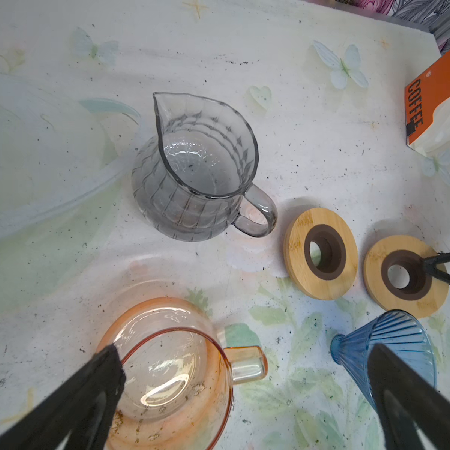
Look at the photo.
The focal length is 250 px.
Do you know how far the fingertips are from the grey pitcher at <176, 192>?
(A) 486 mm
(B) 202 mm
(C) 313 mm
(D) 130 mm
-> D
